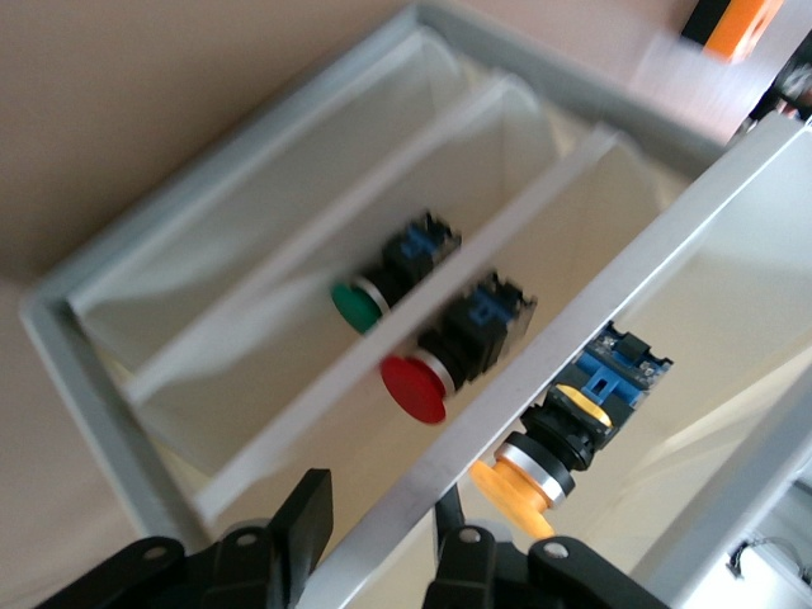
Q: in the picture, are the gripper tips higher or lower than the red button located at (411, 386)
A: lower
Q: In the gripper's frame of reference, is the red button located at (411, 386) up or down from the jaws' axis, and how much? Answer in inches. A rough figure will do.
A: 1 up
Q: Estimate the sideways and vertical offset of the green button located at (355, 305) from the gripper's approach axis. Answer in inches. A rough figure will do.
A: 1 to the left, 2 up
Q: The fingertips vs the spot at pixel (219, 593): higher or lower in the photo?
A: higher
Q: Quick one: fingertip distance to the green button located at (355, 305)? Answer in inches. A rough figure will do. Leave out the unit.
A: 5
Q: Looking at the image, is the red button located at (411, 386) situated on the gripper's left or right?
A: right
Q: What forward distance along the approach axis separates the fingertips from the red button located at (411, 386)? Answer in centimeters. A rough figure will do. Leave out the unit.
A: 6
